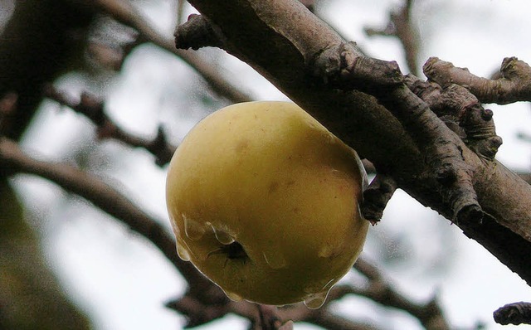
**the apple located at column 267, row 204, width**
My estimate is 0.072 m.

